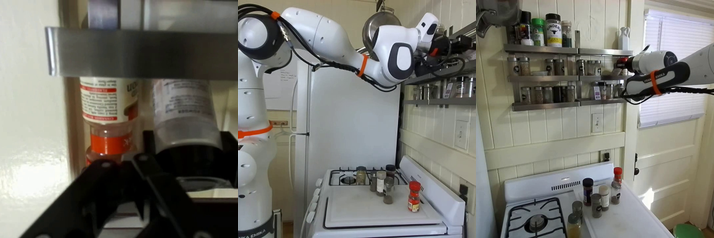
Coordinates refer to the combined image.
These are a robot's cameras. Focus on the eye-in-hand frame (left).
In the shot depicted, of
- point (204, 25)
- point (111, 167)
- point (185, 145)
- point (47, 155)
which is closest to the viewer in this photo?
point (111, 167)

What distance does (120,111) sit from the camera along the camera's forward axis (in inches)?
6.88

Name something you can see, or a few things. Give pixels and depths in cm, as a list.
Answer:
- metal shelf (175, 54): 12.5 cm
- red-capped bottle (108, 102): 17.2 cm

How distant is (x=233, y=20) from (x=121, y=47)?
126mm

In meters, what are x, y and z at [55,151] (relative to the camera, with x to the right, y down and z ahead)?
(-0.055, 0.028, 0.217)

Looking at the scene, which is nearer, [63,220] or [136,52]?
[63,220]

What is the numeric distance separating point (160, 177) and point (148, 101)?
124 millimetres

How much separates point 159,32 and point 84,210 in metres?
0.09

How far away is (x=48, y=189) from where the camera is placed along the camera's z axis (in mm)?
231

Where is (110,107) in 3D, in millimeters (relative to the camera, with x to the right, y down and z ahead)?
(-6, -8, 173)

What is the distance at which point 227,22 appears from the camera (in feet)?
0.65

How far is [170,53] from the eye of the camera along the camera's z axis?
4.93 inches

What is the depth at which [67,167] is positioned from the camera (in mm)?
222

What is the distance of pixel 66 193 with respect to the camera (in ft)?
0.33

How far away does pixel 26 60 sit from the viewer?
0.636 ft

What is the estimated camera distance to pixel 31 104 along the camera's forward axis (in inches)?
8.07

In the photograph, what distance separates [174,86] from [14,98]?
12.9 cm

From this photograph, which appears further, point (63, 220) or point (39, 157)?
point (39, 157)
